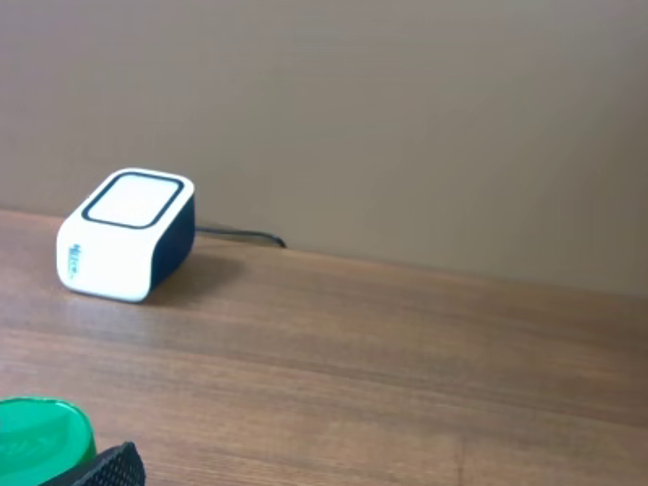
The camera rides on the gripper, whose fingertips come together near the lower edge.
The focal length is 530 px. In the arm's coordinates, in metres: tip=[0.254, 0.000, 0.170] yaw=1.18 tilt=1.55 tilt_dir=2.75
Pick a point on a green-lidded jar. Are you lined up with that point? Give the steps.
Green-lidded jar: pixel (8, 444)
Going straight down, the gripper lands: below the picture
Offset right in the picture ≈ -0.145 m
Offset up in the picture ≈ 0.090 m
Picture right, in the arm's axes = (cos(yaw), sin(yaw)) = (cos(1.18), sin(1.18)) = (0.381, 0.925)
Picture up, in the arm's axes = (-sin(yaw), cos(yaw)) = (-0.925, 0.381)
Move = offset right * picture right + offset up * picture up = -0.145 * (0.381, 0.925) + 0.090 * (-0.925, 0.381) = (-0.138, -0.100) m
New position = tip + move = (0.254, 0.000) + (-0.138, -0.100) = (0.116, -0.100) m
Distance to move = sqrt((-0.138)^2 + (-0.100)^2) = 0.170 m
Lined up (within 0.02 m)? 0.170 >= 0.02, so no
